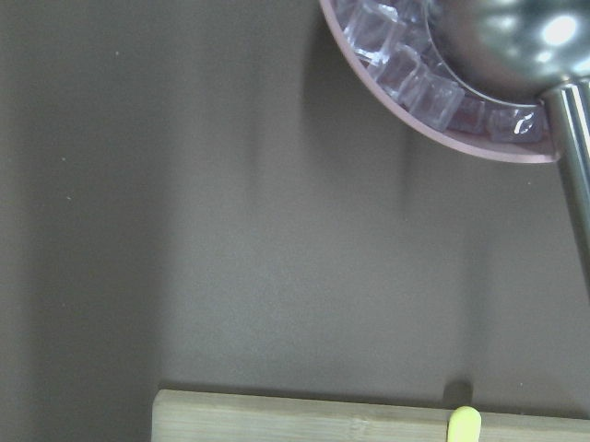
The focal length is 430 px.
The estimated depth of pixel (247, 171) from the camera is 28 centimetres.
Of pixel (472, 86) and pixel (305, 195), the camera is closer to pixel (472, 86).
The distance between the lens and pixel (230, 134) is 27 centimetres.
